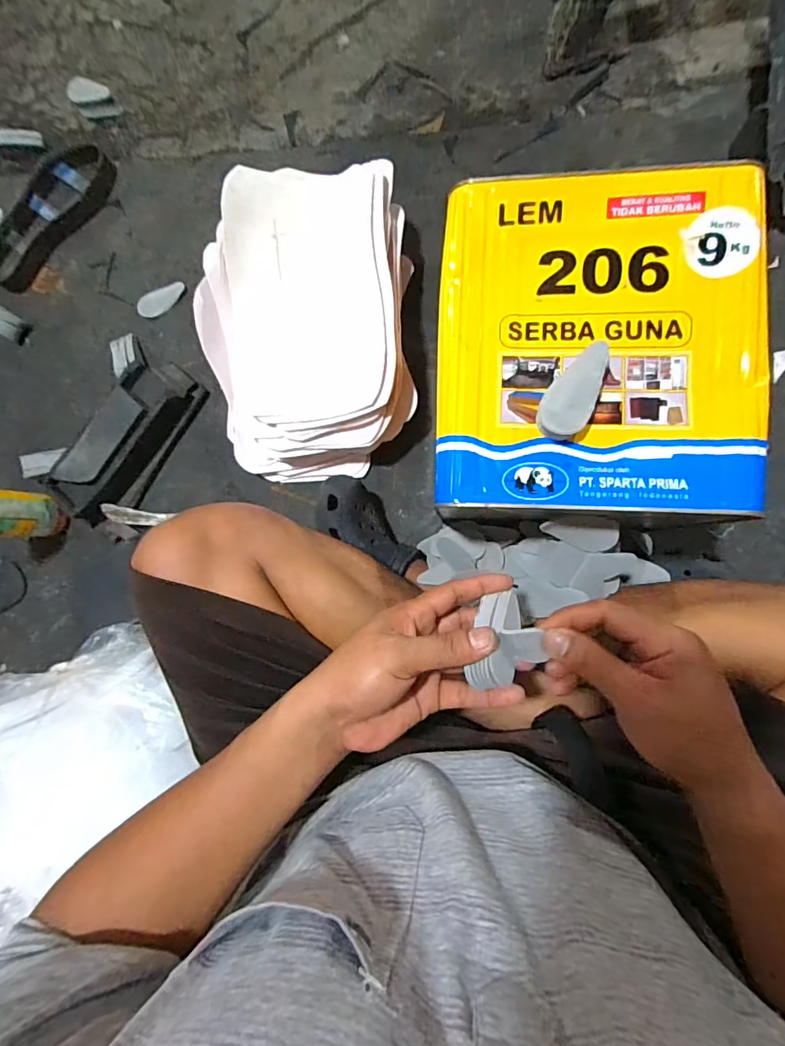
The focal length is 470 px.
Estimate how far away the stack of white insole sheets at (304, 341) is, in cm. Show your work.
Opposite edges: (292, 168), (292, 484)
True size ≈ 37.5 cm
Size in the image = 484 - 168 = 316 px
Distance from the camera = focal length × true size / size in the image = 470 × 37.5 / 316 = 55.8 cm
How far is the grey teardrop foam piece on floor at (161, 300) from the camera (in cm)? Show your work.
Opposite edges: (136, 310), (186, 292)
True size ≈ 7.3 cm
Size in the image = √((186 - 136)² + (310 - 292)²) = 53 px
Distance from the camera = focal length × true size / size in the image = 470 × 7.3 / 53 = 64.7 cm
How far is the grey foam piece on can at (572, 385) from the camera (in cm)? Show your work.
Opposite edges: (600, 341), (551, 438)
True size ≈ 7.9 cm
Size in the image = √((600 - 551)² + (438 - 341)²) = 109 px
Distance from the camera = focal length × true size / size in the image = 470 × 7.9 / 109 = 34.1 cm
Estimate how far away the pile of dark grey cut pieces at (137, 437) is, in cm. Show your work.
Opposite edges: (183, 371), (71, 517)
True size ≈ 24.2 cm
Size in the image = √((183 - 71)² + (517 - 371)²) = 184 px
Distance from the camera = focal length × true size / size in the image = 470 × 24.2 / 184 = 61.8 cm
